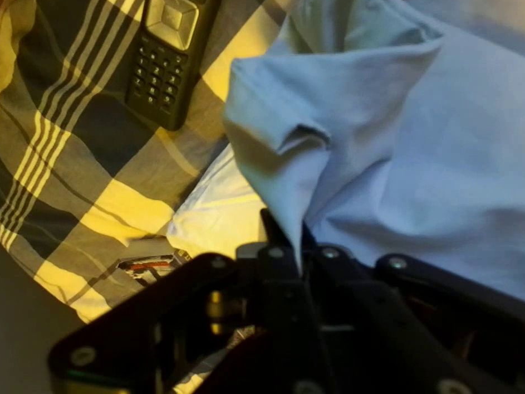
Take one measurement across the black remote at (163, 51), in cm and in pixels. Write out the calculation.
Real size: about 5.0 cm
Edge pixels: (136, 43), (200, 62)
Size in the image = sqrt((200 - 136)^2 + (62 - 43)^2) = 67 px
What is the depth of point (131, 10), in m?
0.29
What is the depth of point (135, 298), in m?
0.10
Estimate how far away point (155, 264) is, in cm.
49.8
